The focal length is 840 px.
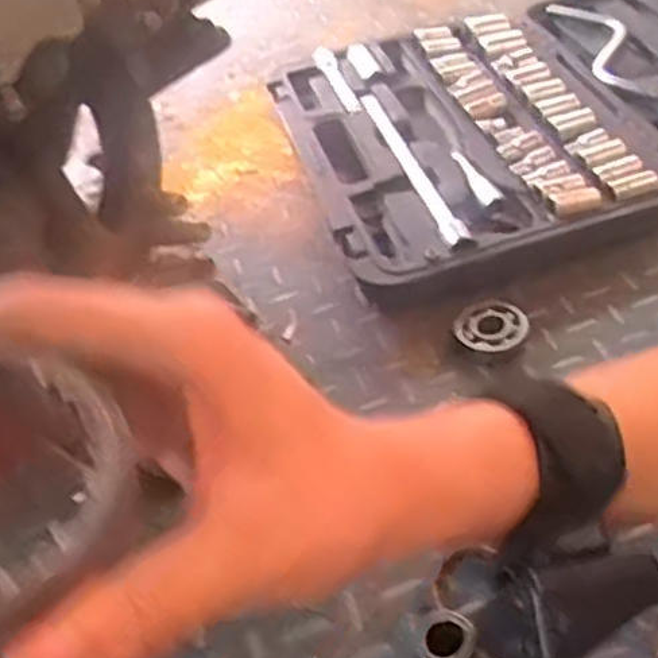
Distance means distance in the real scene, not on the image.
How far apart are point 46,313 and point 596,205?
1.707ft

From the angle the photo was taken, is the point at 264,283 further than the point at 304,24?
No

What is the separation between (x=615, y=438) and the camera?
27.8cm

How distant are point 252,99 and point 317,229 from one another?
27.5cm

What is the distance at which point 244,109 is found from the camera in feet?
3.033

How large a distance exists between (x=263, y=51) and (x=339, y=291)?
468 millimetres

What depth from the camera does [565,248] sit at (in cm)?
63.2

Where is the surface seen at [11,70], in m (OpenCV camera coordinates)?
(-0.123, -0.102, 0.343)

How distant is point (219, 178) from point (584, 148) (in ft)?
1.152

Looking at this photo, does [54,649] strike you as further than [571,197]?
No

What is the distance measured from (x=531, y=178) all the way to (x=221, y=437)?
529mm

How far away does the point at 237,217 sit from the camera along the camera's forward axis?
0.775m

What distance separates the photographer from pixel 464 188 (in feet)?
2.244

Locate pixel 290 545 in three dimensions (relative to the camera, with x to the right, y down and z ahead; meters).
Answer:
(-0.009, 0.053, 0.209)

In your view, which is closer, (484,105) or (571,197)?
(571,197)

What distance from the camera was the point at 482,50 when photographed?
2.787ft

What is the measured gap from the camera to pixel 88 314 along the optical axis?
21.3 cm

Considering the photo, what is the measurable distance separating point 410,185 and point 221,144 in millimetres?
257

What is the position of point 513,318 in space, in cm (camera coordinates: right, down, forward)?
(13.4, -0.8, 59.9)

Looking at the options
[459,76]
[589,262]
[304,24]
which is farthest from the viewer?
[304,24]

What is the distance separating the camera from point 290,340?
64.9 cm

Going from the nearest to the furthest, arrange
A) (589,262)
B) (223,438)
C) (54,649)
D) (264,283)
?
(54,649) < (223,438) < (589,262) < (264,283)

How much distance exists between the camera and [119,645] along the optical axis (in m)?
0.185
